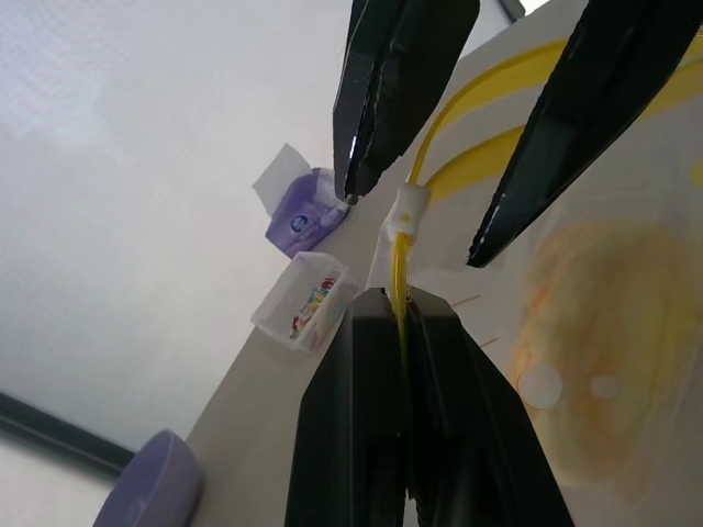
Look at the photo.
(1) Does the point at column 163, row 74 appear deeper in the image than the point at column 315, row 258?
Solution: Yes.
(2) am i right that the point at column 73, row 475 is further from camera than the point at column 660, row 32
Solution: Yes.
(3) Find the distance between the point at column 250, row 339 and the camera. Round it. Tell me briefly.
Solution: Close to 24 in.
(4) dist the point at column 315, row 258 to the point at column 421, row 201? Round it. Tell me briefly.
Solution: roughly 16 in
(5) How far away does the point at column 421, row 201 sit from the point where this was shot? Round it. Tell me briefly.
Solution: Around 4 in.
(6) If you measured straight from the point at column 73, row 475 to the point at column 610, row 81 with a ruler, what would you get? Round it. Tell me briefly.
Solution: Best guess: 33 in.
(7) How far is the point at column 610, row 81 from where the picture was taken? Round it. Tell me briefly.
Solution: Somewhere near 3 in.
